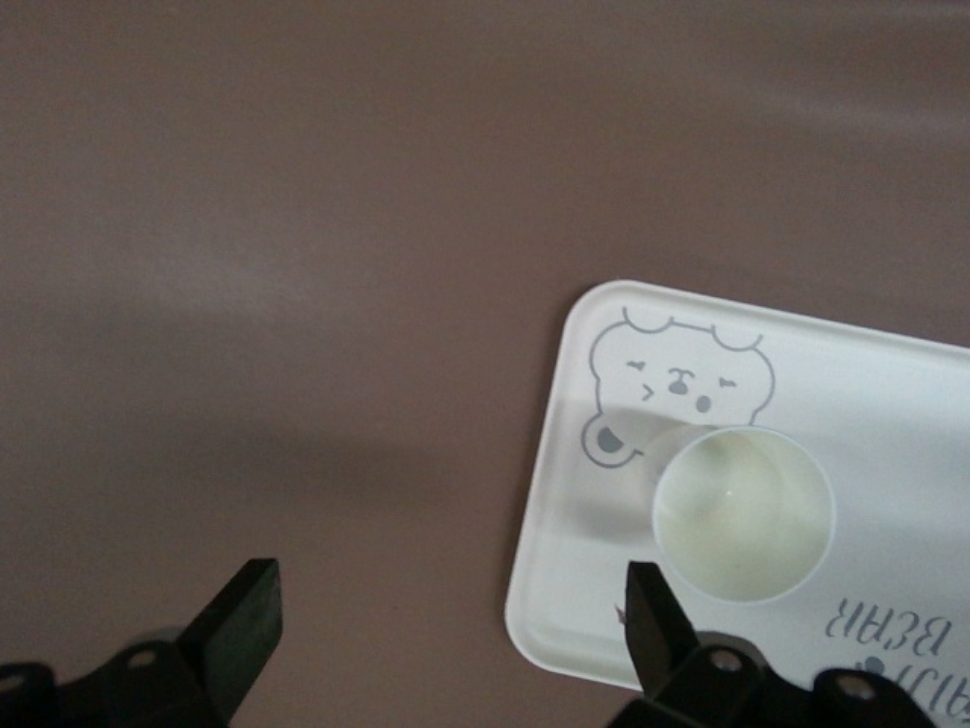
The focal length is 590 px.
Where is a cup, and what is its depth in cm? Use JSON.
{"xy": [744, 511], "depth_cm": 32.8}
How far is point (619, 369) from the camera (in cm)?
32.8
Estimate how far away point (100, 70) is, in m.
0.34
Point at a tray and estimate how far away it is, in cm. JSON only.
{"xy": [896, 395], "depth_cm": 32.2}
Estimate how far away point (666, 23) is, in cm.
32.4
